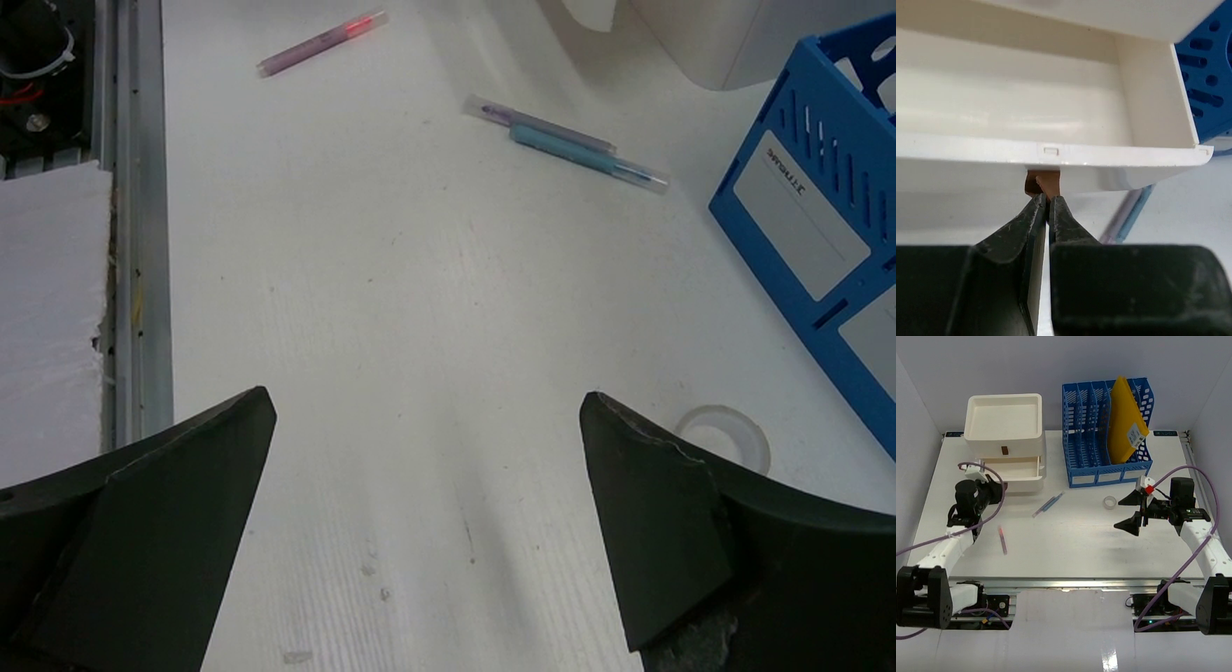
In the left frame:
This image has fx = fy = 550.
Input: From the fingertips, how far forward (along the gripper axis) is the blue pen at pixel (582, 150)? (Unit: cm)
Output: roughly 27.1 cm
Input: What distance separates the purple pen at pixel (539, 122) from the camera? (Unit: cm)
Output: roughly 40.1 cm
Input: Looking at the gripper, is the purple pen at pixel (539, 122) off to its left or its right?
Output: right
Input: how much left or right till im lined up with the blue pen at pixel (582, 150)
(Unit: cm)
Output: 9.9 cm to the right
